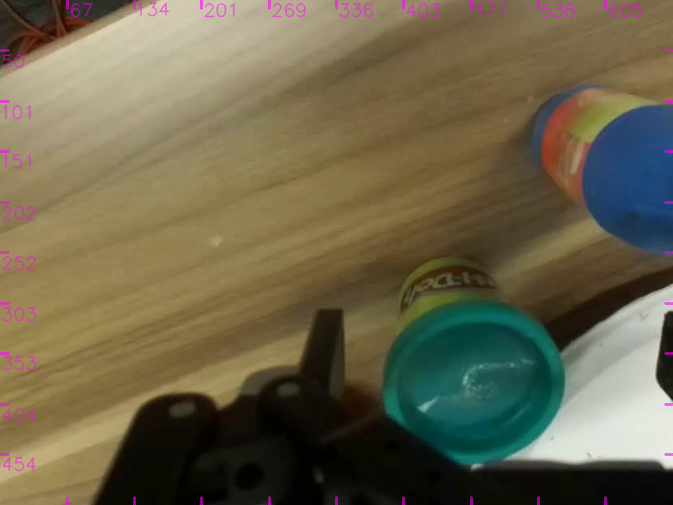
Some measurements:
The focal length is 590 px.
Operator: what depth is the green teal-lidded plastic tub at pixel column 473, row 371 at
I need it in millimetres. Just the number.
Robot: 161
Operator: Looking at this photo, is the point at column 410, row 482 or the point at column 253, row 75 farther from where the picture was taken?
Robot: point at column 253, row 75
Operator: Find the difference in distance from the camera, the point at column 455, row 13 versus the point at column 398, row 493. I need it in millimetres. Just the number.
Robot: 95
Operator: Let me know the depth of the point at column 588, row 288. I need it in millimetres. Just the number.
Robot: 208
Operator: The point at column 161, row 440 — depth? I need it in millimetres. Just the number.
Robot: 101
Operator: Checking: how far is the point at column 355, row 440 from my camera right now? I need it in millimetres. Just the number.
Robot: 92
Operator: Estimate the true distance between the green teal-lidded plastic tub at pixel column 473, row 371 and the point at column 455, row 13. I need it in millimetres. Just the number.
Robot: 106
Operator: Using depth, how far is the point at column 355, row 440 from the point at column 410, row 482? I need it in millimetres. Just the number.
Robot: 12
